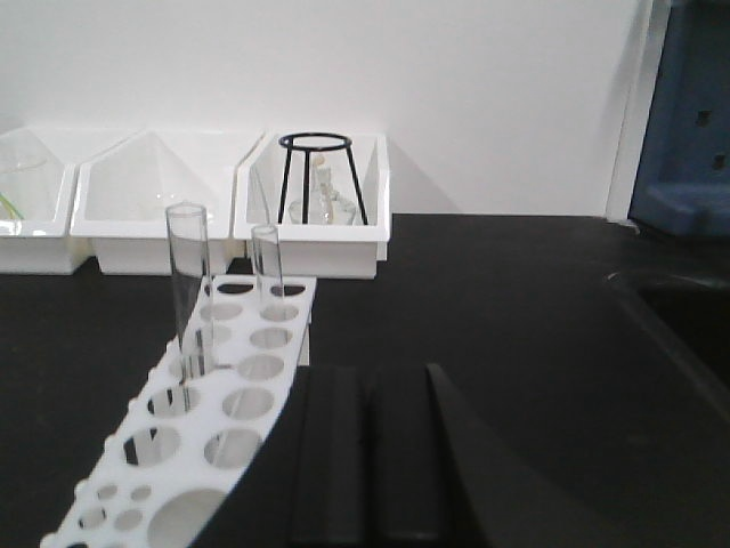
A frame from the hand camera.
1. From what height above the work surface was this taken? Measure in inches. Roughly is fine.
11
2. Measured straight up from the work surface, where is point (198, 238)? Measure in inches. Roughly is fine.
7
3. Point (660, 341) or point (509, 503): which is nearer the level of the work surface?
point (660, 341)
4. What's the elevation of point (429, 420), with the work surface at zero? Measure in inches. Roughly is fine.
8
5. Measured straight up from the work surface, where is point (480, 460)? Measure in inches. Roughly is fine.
8
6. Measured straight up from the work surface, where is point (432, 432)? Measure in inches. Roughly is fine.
8
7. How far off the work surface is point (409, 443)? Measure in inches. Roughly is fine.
8
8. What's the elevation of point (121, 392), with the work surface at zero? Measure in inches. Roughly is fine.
0
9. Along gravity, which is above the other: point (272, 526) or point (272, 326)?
point (272, 526)
